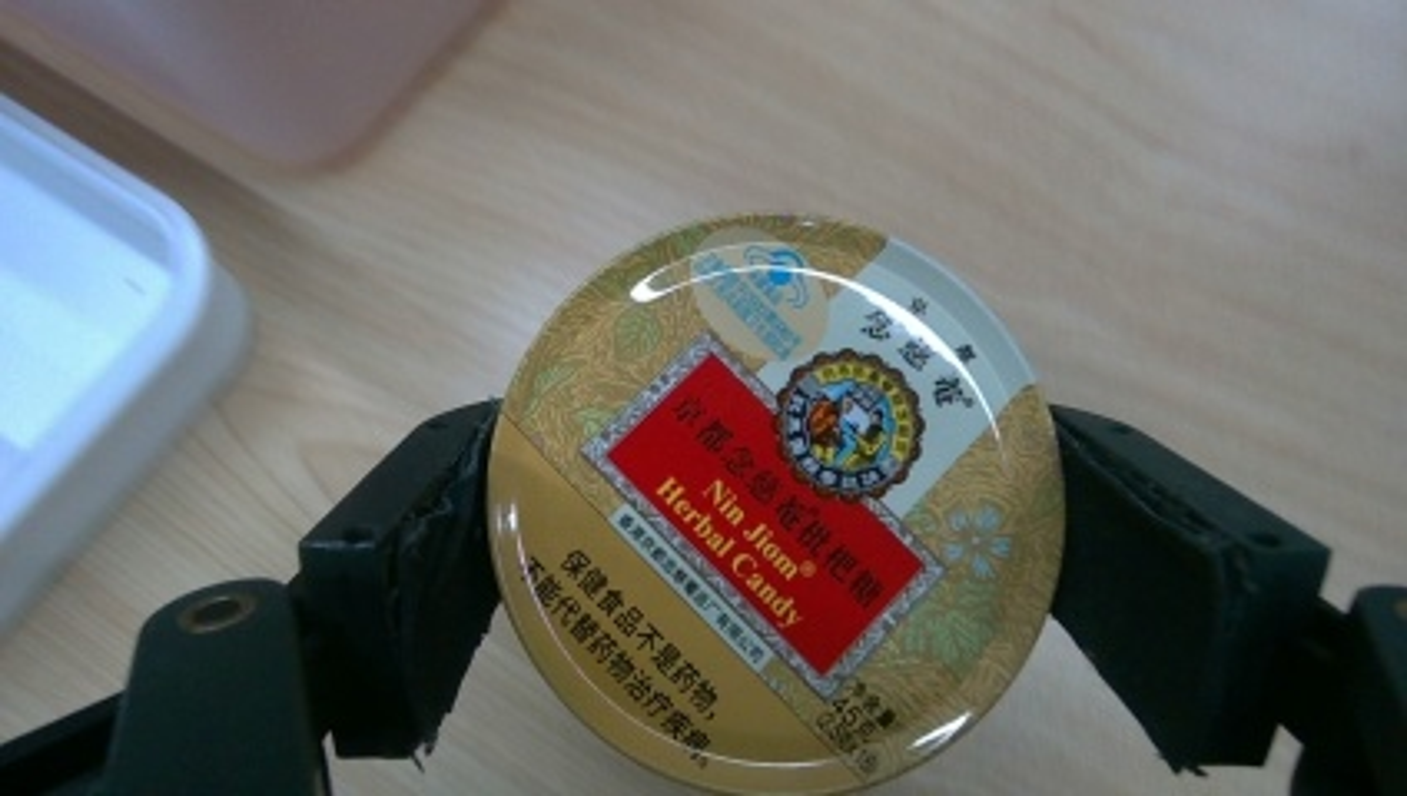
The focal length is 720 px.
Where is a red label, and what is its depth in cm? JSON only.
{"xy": [798, 545], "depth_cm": 7.9}
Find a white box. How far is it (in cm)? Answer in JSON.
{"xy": [124, 313], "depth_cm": 18.0}
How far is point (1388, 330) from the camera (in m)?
0.189
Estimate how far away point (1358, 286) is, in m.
0.193
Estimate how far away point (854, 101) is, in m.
0.206
